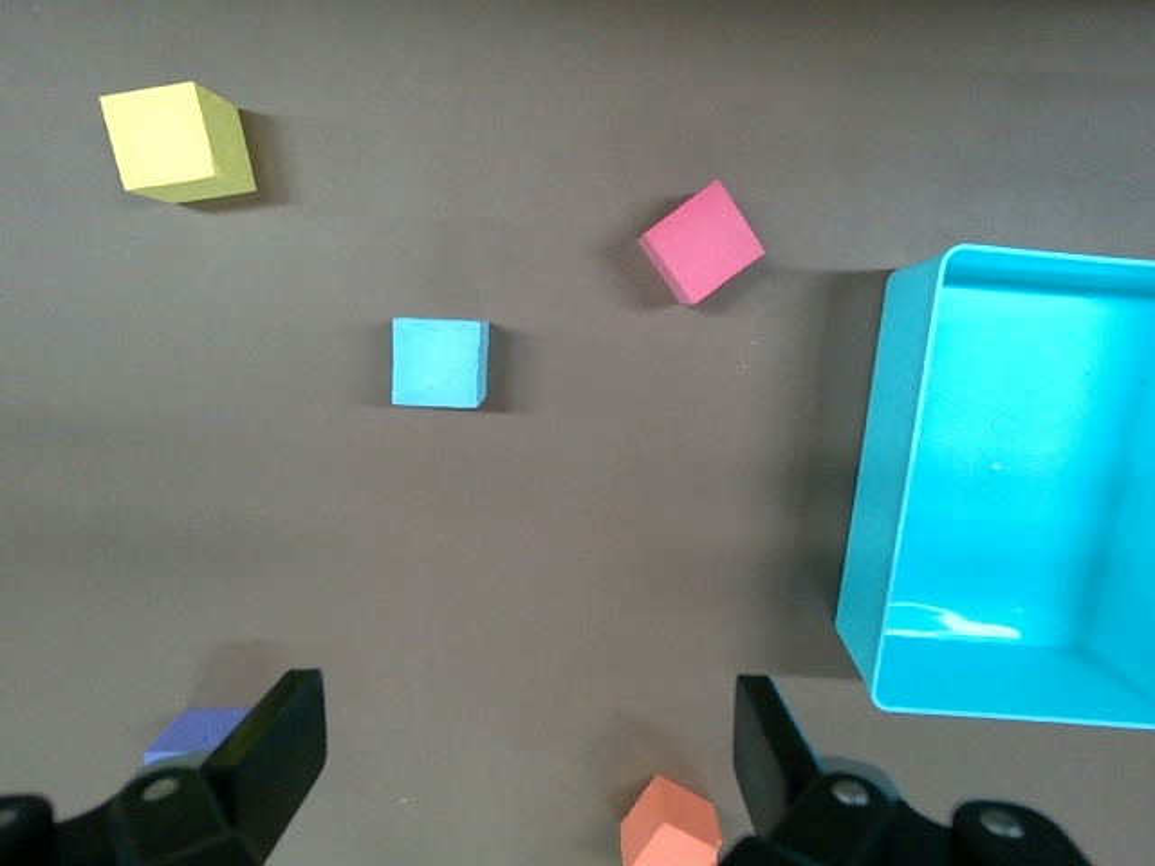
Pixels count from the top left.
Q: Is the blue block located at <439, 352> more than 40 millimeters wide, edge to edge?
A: yep
